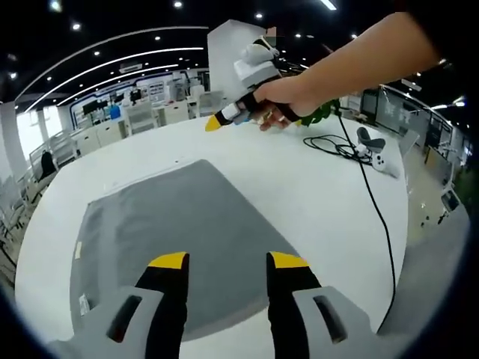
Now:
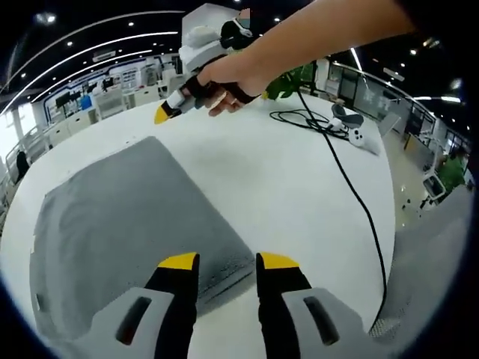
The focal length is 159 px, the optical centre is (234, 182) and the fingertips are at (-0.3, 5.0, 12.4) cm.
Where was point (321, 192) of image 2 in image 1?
[349, 213]
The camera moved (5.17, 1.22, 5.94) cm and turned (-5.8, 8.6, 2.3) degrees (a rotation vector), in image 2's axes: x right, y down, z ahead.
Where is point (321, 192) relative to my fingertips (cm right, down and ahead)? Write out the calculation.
Same point in image 1: (349, 213)
Lens distortion: too large to triangulate
Depth ≈ 22.6 cm
Right of the camera ≈ 13.9 cm
Down from the camera ≈ 1.6 cm
Offset = (right, down, depth) - fingertips = (13.9, 1.6, 22.6) - (-0.3, 5.0, 12.4) = (14.2, -3.4, 10.2) cm
Is that point where the fingertips would close? no
